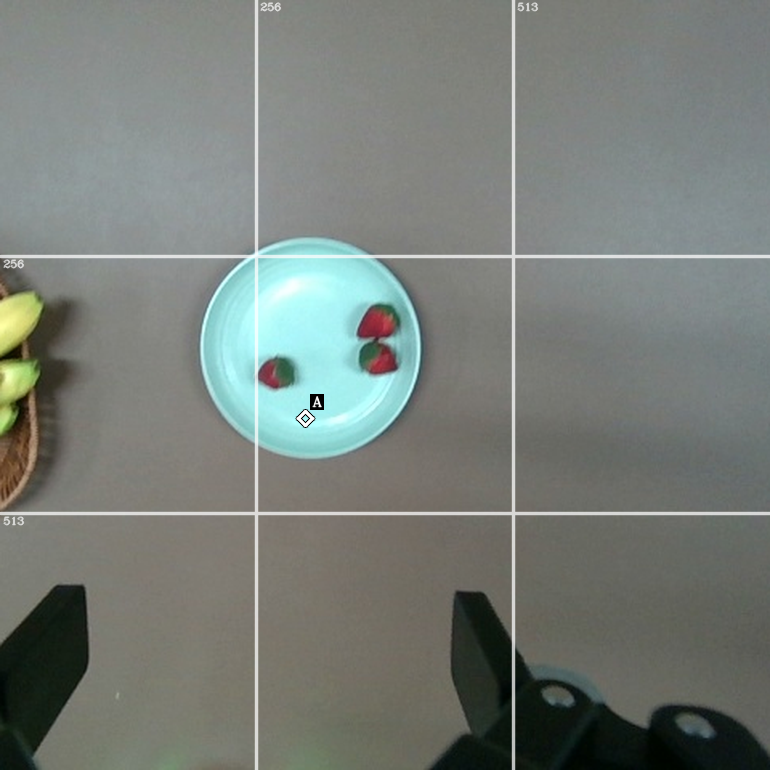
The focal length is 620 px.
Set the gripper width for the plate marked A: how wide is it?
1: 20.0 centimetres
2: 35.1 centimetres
1
